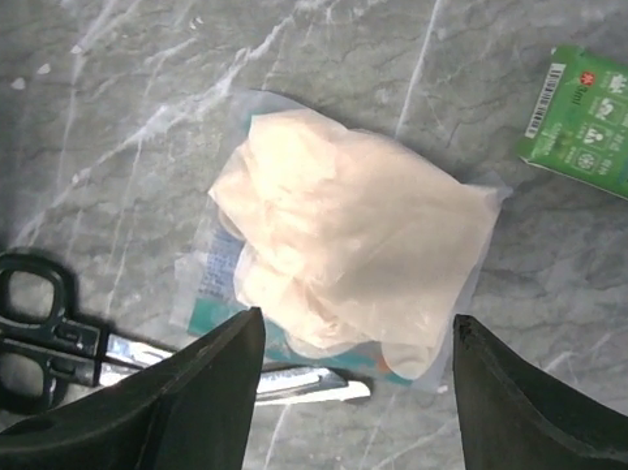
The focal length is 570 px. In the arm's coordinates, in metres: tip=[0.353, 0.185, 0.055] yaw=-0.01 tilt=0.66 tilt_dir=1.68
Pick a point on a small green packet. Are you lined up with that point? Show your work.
Small green packet: at (624, 132)
Going straight down, the gripper lands at: (370, 286)
Gap right in the picture: about 0.075 m
Gap up in the picture: about 0.050 m
Picture right, in the arm's axes = (cos(yaw), sin(yaw)) = (cos(-0.01), sin(-0.01)) = (1.000, -0.010)
Picture up, in the arm's axes = (-sin(yaw), cos(yaw)) = (0.010, 1.000)
Move = gap right * picture right + gap up * picture up = 0.075 * (1.000, -0.010) + 0.050 * (0.010, 1.000) = (0.075, 0.049) m
New position = tip + move = (0.353, 0.185) + (0.075, 0.049) = (0.428, 0.234) m
Length of the move = sqrt(0.075^2 + 0.049^2) = 0.090 m
Lined up (within 0.02 m)? 0.090 >= 0.02, so no
